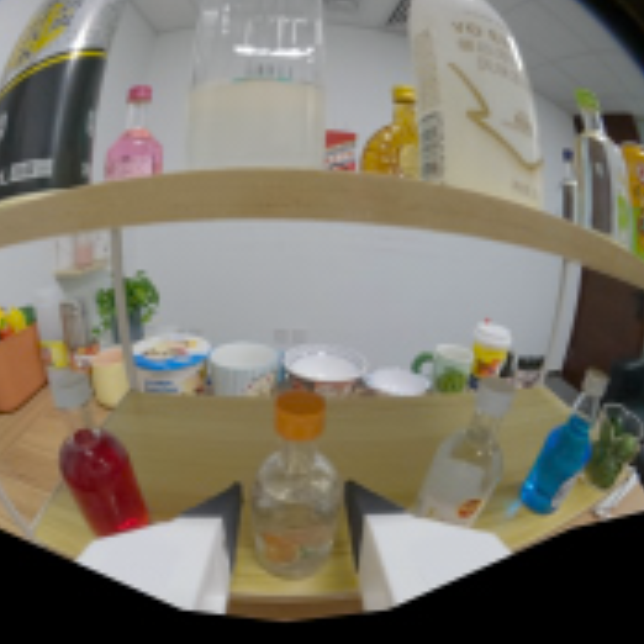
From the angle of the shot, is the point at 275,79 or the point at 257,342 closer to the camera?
the point at 275,79

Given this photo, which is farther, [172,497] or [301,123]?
[172,497]

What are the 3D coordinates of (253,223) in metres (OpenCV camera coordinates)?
(-0.389, -0.576, 1.798)

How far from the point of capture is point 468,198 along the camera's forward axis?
6.7cm

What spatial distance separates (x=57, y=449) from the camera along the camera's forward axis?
0.347 m

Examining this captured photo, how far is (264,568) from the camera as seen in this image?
121 millimetres

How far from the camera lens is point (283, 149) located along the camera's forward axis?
0.086 m

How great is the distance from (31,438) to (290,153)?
1.946 feet

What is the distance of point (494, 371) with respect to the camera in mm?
607

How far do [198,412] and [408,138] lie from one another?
271 millimetres

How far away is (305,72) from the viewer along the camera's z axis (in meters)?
0.077

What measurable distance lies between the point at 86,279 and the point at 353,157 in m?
1.598

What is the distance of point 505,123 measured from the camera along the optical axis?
0.079m

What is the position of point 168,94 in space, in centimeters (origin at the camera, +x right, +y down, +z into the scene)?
(-90.3, -145.0, 146.8)

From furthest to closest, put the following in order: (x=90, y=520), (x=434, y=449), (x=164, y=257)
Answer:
(x=164, y=257)
(x=434, y=449)
(x=90, y=520)

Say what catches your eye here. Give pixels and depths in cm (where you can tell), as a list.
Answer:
- black-and-white can (46, 83)
- orange box (5, 368)
- white bottle (471, 83)
- wooden counter (205, 434): 23.1 cm
- wooden shelf (297, 198): 6.4 cm
- small clear bottle (294, 505)

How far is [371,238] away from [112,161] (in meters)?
1.844

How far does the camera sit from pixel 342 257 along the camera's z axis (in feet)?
6.293
